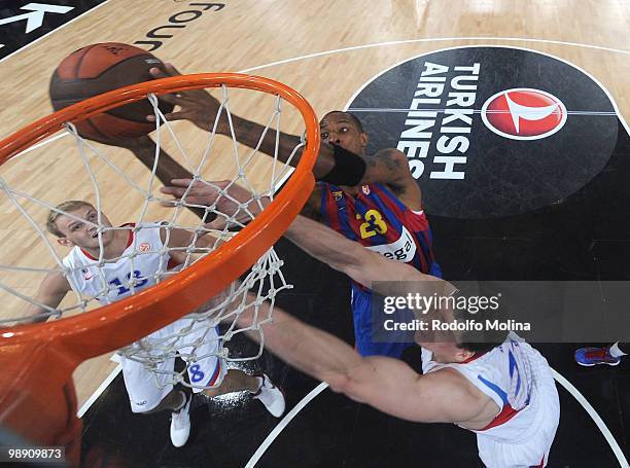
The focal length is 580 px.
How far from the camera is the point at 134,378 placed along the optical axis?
2443 millimetres

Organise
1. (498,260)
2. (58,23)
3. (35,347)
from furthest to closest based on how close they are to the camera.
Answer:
(58,23) → (498,260) → (35,347)

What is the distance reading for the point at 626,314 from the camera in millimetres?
2945

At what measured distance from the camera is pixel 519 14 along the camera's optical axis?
19.7 ft

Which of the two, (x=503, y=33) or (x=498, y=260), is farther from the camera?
(x=503, y=33)

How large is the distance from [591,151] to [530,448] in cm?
248

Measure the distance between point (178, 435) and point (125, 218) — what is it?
168 cm

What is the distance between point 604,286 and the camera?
3.11 meters

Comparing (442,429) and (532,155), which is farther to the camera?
(532,155)

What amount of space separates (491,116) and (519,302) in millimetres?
1916

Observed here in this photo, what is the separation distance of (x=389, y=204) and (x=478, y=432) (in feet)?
3.95

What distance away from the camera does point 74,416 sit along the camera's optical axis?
122 cm

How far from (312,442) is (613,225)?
7.27 feet

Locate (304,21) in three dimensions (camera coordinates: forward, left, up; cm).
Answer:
(641, 12, 234)

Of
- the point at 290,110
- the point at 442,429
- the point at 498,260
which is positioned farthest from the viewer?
the point at 290,110

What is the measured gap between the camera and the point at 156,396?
254 centimetres

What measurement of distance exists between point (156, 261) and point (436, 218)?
188cm

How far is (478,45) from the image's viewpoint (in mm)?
5461

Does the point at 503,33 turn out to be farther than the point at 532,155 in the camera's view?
Yes

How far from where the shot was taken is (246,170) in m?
4.15

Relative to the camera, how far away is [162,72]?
252 centimetres

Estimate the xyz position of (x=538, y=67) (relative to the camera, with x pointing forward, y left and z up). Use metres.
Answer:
(5.04, -1.93, 1.44)

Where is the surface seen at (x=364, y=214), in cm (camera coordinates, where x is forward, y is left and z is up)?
(303, -26, 10)
